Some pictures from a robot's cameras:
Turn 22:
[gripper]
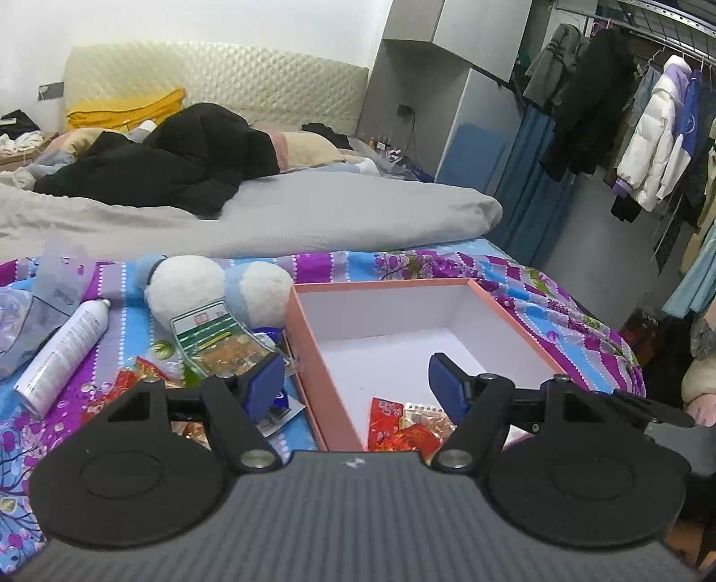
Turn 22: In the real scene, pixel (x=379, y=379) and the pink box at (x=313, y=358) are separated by 16.5cm, point to point.
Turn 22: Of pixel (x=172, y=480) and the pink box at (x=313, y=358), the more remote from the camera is the pink box at (x=313, y=358).
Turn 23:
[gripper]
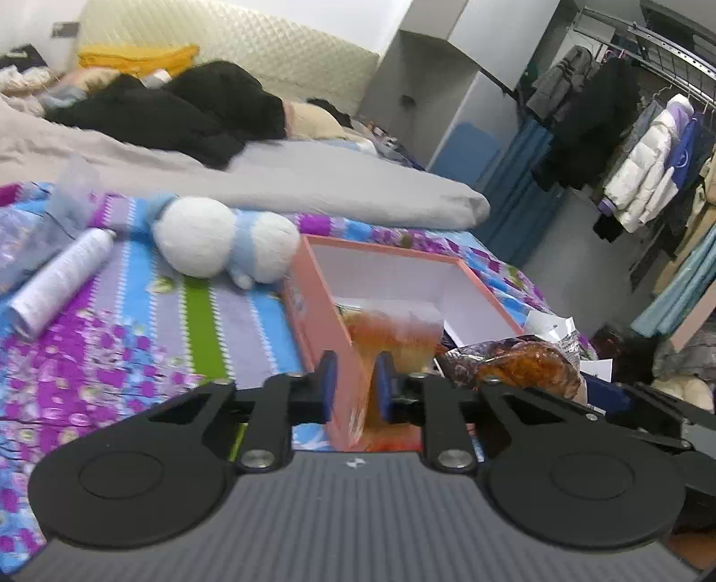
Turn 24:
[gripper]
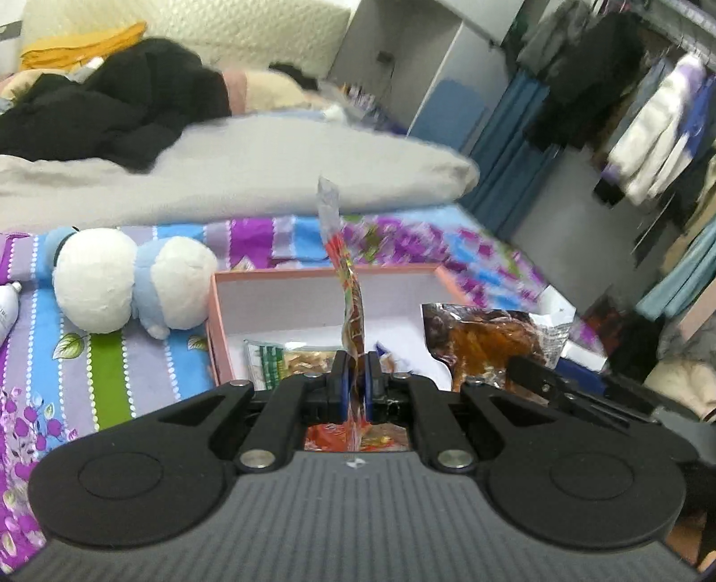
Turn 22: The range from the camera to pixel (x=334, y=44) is 169.7cm.
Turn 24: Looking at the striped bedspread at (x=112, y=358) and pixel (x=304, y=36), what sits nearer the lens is the striped bedspread at (x=112, y=358).
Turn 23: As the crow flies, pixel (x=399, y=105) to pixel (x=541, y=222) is 137.9cm.
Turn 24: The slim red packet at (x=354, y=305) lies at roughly 16.1cm from the camera.
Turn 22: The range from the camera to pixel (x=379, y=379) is 50.3cm.
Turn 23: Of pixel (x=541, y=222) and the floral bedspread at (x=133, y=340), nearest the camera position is the floral bedspread at (x=133, y=340).
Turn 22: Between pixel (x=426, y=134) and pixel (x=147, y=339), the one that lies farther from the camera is pixel (x=426, y=134).
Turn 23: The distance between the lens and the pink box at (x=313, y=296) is 42.9cm.
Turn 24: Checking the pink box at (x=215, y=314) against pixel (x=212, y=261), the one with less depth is the pink box at (x=215, y=314).
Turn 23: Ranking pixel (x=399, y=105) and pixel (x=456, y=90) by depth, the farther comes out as pixel (x=399, y=105).
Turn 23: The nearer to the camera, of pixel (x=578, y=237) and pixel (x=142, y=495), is pixel (x=142, y=495).
